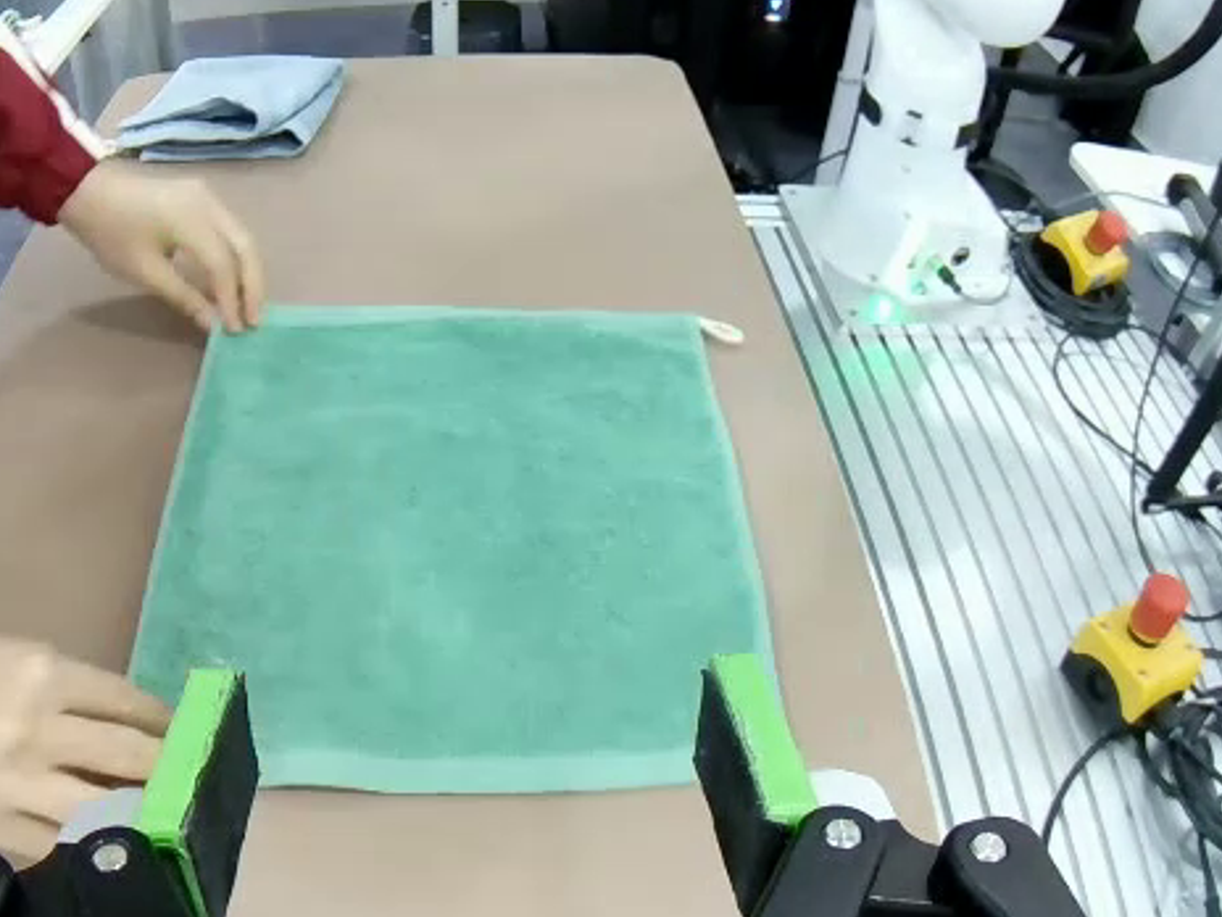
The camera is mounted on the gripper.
Identify whichever of the towel near (x=225, y=106) and the greenish cloth lies farther from the camera. Reply in plain English. It would be the towel.
Is the greenish cloth more than 74 cm wide, edge to edge? Return a boolean. false
